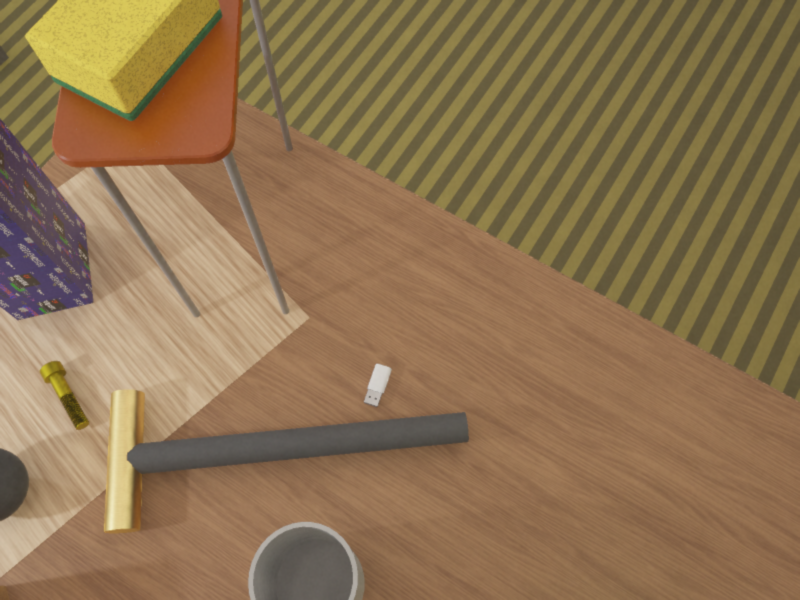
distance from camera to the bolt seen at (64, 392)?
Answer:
627 millimeters
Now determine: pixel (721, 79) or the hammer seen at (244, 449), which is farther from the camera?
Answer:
pixel (721, 79)
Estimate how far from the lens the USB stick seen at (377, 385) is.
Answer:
638 millimeters
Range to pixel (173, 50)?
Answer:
416 millimeters
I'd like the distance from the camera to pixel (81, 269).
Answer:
661 millimeters
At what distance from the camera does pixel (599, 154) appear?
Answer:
1814 millimeters
